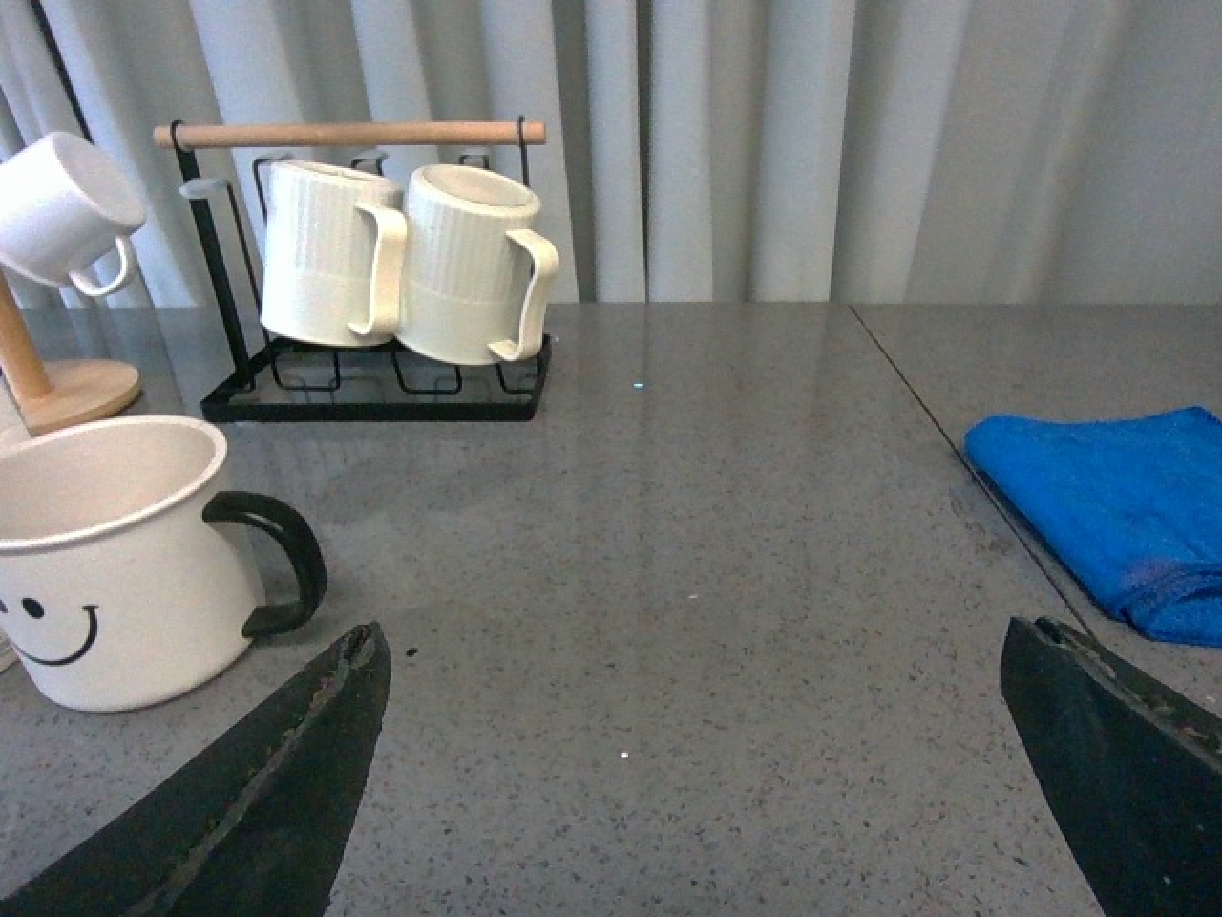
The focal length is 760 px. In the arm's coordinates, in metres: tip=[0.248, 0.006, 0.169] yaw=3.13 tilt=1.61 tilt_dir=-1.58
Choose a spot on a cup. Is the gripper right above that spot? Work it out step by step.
Cup: at (117, 554)
Spot straight below the gripper: below the image
Error right in the image ≈ -0.179 m
Error up in the image ≈ 0.134 m
Image right, in the arm's axes = (cos(yaw), sin(yaw)) = (cos(3.13), sin(3.13)) = (-1.000, 0.012)
Image up, in the arm's axes = (-sin(yaw), cos(yaw)) = (-0.012, -1.000)
Move = error right × image right + error up × image up = -0.179 × (-1.000, 0.012) + 0.134 × (-0.012, -1.000) = (0.177, -0.136) m
New position = tip + move = (0.248, 0.006) + (0.177, -0.136) = (0.425, -0.130) m
Distance to move = √(0.177² + (-0.136)²) = 0.223 m
Lined up (within 0.02 m)? 0.223 ≥ 0.02, so no
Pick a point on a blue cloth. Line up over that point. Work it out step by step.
Blue cloth: at (1117, 505)
Spot straight below the gripper: below the image
Error right in the image ≈ 0.237 m
Error up in the image ≈ 0.245 m
Image right, in the arm's axes = (cos(yaw), sin(yaw)) = (cos(3.13), sin(3.13)) = (-1.000, 0.012)
Image up, in the arm's axes = (-sin(yaw), cos(yaw)) = (-0.012, -1.000)
Move = error right × image right + error up × image up = 0.237 × (-1.000, 0.012) + 0.245 × (-0.012, -1.000) = (-0.240, -0.242) m
New position = tip + move = (0.248, 0.006) + (-0.240, -0.242) = (0.008, -0.236) m
Distance to move = √((-0.240)² + (-0.242)²) = 0.341 m
Already lined up (within 0.02 m)? 0.341 ≥ 0.02, so no
